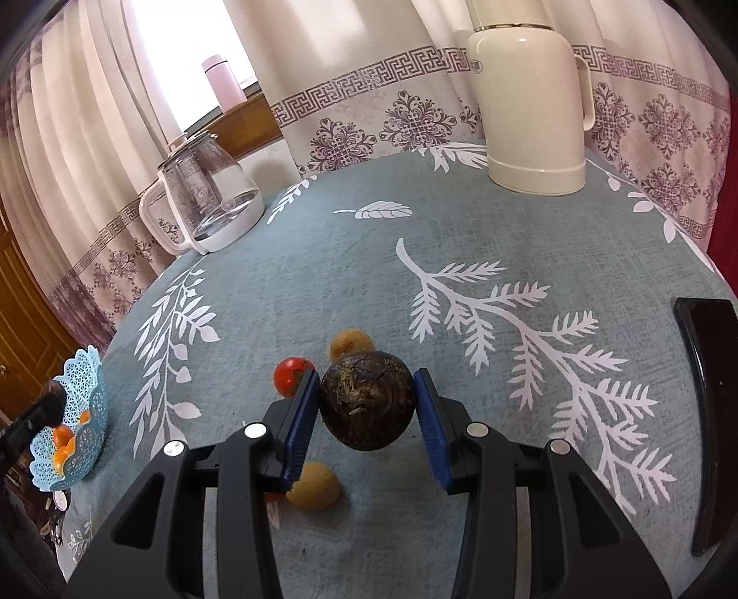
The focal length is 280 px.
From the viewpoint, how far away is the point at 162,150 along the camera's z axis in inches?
19.17

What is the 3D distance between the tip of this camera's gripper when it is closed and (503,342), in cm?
7.8

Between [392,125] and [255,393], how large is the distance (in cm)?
49.1

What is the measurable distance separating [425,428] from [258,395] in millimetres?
129

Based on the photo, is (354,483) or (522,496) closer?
(522,496)

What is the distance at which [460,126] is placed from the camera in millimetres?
403

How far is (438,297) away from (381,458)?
10.7 centimetres

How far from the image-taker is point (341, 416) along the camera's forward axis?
0.10m

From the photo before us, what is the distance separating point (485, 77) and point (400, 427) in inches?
11.83

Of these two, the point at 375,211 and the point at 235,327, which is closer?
the point at 235,327

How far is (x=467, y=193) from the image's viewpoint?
275 mm

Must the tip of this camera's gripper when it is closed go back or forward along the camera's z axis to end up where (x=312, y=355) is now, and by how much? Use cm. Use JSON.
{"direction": "forward", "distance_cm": 6.0}

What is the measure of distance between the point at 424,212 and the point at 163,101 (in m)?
0.69

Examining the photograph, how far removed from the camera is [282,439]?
0.241 feet

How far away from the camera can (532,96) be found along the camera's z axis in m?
0.17

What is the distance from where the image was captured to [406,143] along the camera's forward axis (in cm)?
46.9

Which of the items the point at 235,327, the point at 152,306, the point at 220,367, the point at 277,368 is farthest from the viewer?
the point at 152,306

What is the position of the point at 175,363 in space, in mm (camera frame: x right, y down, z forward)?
(-197, 61, 240)

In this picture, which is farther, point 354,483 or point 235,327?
point 235,327

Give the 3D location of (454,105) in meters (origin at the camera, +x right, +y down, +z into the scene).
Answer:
(0.149, -0.336, 0.377)

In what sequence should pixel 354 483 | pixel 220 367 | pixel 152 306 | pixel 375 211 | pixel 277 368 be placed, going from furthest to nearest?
1. pixel 152 306
2. pixel 375 211
3. pixel 220 367
4. pixel 277 368
5. pixel 354 483

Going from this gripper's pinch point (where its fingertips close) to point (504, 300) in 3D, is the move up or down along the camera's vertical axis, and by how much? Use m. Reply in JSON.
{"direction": "up", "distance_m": 0.039}

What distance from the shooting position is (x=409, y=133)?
17.85 inches

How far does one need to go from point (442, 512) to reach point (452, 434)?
5.6cm

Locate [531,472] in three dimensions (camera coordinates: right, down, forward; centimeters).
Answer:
(4.7, 4.8, 6.0)

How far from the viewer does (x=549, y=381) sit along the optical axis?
11.9 centimetres

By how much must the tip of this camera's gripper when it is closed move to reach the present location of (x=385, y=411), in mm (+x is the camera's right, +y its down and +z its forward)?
(6, 4, -27)
